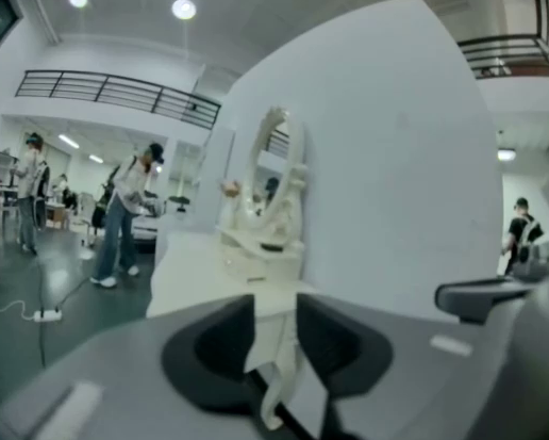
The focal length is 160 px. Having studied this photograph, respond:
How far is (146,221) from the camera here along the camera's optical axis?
5.047ft

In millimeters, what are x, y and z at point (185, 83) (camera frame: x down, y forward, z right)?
(-3380, 2937, -2223)

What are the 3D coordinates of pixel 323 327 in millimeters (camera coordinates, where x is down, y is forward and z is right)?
(58, 76, 27)

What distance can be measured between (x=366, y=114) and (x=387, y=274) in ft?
1.651

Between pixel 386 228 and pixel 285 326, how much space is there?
1.184 ft

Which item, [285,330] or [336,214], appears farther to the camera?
[336,214]

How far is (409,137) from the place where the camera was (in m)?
0.327

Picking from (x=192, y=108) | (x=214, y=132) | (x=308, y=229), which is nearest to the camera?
(x=308, y=229)

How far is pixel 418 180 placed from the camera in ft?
1.013

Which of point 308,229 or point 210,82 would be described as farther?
point 210,82

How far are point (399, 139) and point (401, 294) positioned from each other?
1.346 feet

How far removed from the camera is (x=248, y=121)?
4.583ft

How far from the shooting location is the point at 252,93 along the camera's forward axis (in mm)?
1497

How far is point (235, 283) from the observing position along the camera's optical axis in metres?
0.441

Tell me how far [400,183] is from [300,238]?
15.31 inches

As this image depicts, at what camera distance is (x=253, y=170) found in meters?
1.037

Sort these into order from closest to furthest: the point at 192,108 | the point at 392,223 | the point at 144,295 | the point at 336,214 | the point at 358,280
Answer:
the point at 392,223, the point at 358,280, the point at 336,214, the point at 144,295, the point at 192,108

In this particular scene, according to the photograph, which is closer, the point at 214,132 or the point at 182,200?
the point at 214,132

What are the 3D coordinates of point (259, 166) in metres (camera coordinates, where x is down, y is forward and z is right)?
(-0.355, 1.031, -0.103)

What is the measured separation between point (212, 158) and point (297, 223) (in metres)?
1.460

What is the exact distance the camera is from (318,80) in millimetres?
651

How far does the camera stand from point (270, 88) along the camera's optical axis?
3.652 feet

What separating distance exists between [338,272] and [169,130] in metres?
4.208
